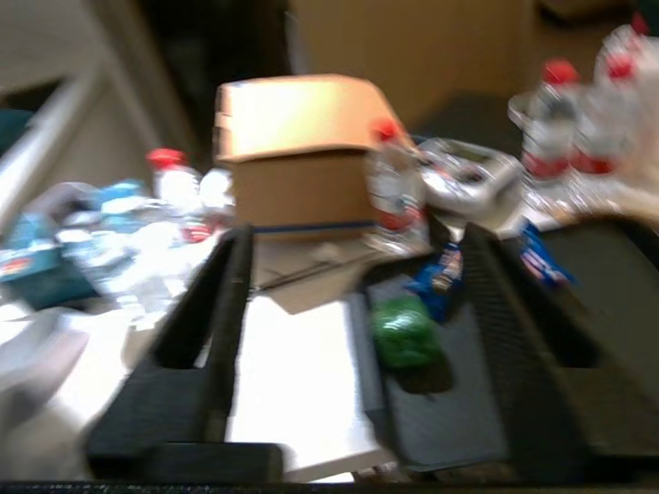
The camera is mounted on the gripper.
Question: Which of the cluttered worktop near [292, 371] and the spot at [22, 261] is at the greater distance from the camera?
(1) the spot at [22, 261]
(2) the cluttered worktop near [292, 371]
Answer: 1

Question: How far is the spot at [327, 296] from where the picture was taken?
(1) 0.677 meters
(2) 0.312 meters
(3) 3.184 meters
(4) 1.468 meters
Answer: 1

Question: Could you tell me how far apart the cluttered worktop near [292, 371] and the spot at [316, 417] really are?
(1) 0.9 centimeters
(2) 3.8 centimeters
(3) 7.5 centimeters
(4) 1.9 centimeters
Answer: 3

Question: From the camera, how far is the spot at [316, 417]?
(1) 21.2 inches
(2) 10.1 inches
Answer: 1

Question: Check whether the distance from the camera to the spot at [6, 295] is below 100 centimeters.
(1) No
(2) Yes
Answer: 2

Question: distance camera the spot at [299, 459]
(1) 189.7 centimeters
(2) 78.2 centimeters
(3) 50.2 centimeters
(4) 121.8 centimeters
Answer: 3

